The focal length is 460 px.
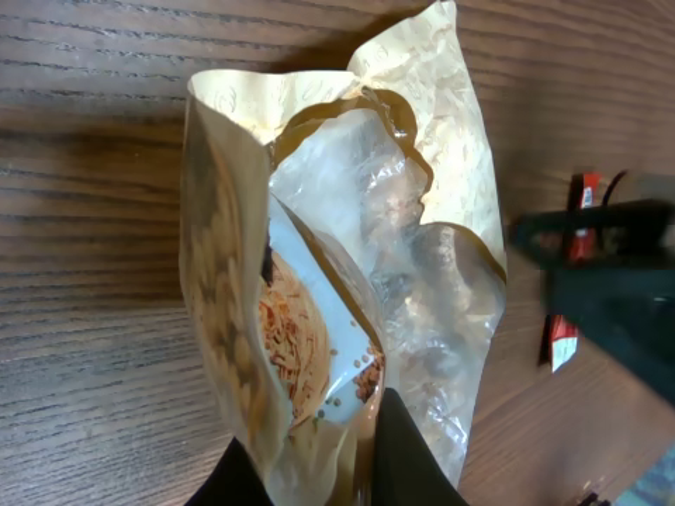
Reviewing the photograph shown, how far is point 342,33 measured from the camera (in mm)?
171

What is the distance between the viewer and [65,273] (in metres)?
0.13

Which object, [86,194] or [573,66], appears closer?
[86,194]

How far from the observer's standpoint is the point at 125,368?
0.492 ft

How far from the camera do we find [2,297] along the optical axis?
4.79 inches

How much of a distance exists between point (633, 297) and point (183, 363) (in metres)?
0.15

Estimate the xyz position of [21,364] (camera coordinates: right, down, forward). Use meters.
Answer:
(-0.093, 0.033, 0.129)

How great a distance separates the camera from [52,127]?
120 millimetres

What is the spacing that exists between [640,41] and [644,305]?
0.27 meters

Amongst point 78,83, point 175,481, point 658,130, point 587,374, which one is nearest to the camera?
point 78,83

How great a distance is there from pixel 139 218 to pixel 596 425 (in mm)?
524

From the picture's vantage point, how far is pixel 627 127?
35.2cm

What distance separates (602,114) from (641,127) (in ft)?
0.25

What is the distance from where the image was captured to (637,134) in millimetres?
367

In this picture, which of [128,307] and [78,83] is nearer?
[78,83]

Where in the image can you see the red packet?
[564, 333]

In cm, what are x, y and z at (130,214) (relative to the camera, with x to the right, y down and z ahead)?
(-6.4, -1.2, 13.8)

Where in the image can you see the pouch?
(343, 253)

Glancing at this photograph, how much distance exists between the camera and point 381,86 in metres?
0.17
